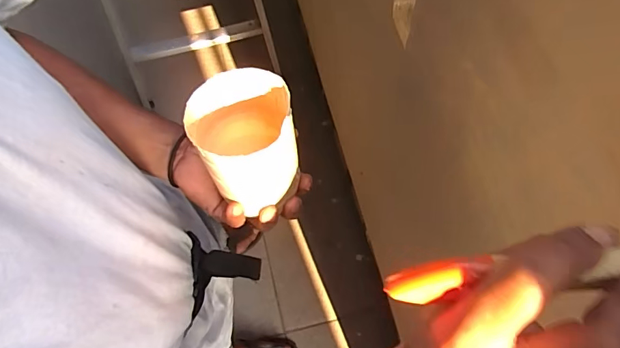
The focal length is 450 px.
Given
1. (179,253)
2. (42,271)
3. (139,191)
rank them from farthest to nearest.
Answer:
(179,253), (139,191), (42,271)

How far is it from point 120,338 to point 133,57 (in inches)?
51.64

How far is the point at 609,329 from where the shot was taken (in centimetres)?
17.4

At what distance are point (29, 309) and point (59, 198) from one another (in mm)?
75

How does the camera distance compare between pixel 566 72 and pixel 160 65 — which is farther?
pixel 160 65

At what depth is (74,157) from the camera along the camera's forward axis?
0.312 meters

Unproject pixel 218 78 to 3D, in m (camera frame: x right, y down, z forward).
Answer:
(-0.076, -0.079, 0.378)

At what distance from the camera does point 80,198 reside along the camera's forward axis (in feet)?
1.021

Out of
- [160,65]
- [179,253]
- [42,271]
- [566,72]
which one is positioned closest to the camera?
[42,271]

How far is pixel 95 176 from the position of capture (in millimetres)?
334

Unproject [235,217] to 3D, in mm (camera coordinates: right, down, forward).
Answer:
(-71, 41, 432)

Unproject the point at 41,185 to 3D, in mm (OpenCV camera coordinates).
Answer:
(-164, 7, 276)

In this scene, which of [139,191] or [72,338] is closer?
[72,338]

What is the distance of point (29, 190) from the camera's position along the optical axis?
0.873 feet

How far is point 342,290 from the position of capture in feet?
4.625

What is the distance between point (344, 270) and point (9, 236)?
1.253m

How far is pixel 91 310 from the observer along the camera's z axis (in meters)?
0.287

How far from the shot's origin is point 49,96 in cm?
30.2

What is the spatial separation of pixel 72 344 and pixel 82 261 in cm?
5.4

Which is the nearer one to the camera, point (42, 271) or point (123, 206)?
point (42, 271)

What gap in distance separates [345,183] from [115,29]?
2.809ft

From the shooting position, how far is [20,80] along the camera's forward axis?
278 mm

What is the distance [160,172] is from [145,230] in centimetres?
9.8
